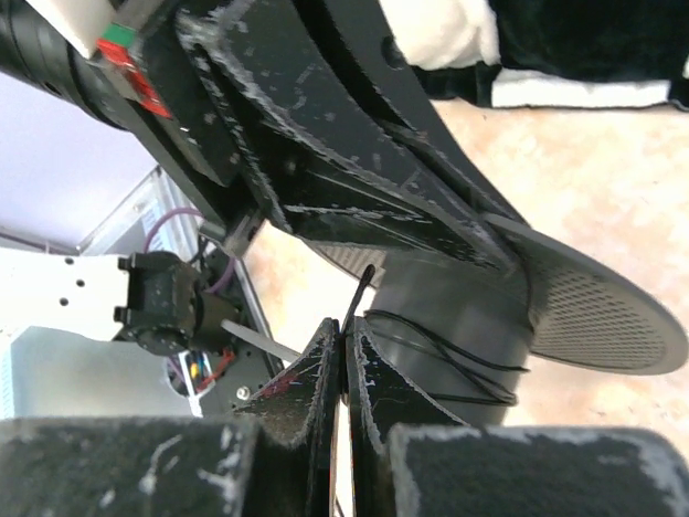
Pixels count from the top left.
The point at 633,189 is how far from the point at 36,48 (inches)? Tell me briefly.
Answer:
Between the point at 36,48 and the point at 633,189, the distance is 15.4 inches.
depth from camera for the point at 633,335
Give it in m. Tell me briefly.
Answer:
From where the picture was taken, the point at 633,335 is about 0.178 meters away.
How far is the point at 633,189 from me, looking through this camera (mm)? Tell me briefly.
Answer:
The point at 633,189 lies at roughly 367 millimeters from the camera.
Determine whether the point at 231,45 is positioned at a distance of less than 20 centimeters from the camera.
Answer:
Yes
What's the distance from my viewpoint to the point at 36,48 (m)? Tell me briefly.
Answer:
The depth of the point at 36,48 is 0.137 meters.
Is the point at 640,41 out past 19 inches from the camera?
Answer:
No
